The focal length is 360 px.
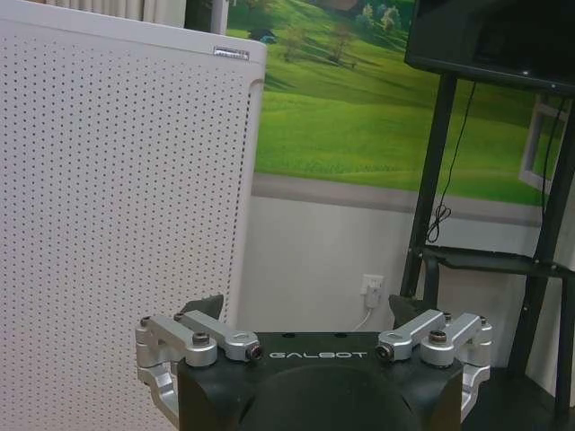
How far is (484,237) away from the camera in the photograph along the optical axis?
4.620ft

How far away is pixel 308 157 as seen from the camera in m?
1.28

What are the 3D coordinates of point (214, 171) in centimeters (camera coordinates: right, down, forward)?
(-15.8, -10.5, 74.3)

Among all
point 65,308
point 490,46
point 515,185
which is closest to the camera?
point 65,308

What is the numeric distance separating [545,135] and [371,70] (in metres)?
0.74

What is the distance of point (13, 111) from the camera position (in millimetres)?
681

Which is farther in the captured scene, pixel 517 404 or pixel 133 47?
pixel 517 404

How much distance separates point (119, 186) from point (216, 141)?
22.3 cm

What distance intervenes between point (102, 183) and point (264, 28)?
2.631ft

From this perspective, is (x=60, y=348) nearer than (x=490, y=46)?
Yes

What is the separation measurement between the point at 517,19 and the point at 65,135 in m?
1.22

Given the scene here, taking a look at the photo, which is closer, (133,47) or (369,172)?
(133,47)

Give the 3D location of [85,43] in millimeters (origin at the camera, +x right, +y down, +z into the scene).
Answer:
(-392, -341, 672)

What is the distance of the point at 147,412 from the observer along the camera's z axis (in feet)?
2.70

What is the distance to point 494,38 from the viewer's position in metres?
1.01

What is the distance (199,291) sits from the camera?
785 mm

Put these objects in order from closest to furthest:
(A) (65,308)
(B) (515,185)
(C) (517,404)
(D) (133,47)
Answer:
(D) (133,47), (A) (65,308), (C) (517,404), (B) (515,185)

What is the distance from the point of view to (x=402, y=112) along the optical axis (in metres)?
1.29

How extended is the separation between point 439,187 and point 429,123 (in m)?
0.24

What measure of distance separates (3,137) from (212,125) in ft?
1.34

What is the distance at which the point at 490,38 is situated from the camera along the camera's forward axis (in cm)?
101.2

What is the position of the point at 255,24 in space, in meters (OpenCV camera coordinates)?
(-0.115, -0.664, 1.186)

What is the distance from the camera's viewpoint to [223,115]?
0.72m
